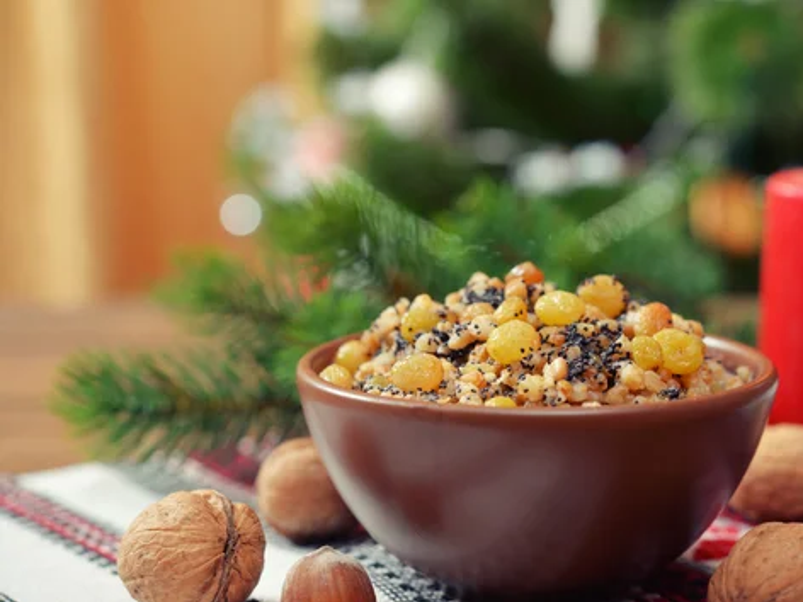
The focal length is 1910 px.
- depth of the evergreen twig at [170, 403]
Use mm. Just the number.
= 660
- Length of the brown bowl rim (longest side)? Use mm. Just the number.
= 132
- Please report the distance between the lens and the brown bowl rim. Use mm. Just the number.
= 501
